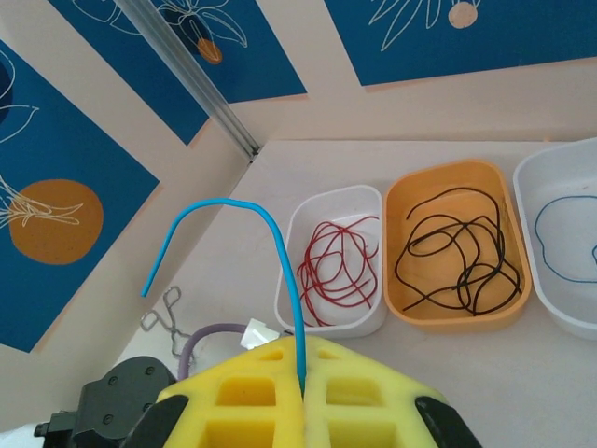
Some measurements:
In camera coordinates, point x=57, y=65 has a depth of 25.5 in.
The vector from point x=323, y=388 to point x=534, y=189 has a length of 21.4 in.
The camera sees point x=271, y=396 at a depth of 2.8 in.
